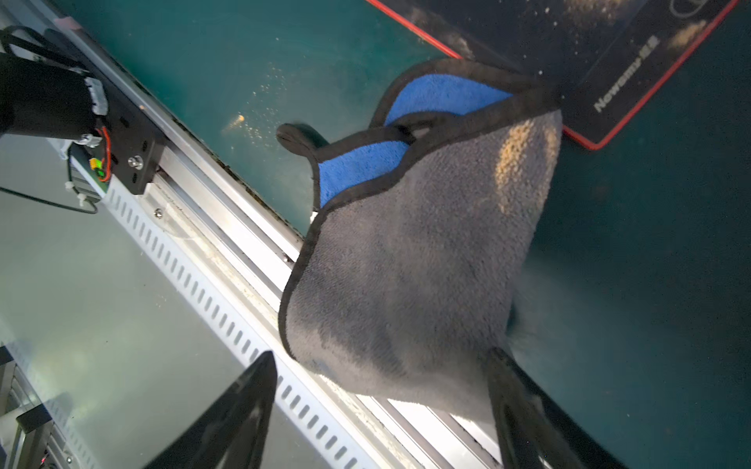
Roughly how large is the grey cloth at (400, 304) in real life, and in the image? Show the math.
Physical size: about 12.5 cm
Edges: (378, 396), (440, 145)
Apparent size = sqrt((440 - 378)^2 + (396 - 145)^2) = 259 px
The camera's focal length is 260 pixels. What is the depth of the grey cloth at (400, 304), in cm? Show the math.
Depth = focal length * physical size / apparent size = 260 * 12.5 / 259 = 12.5 cm
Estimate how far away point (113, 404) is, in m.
0.345
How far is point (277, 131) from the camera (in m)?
0.212
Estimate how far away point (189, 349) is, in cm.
28.0
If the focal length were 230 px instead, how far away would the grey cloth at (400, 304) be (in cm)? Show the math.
Depth = focal length * physical size / apparent size = 230 * 12.5 / 259 = 11.1 cm
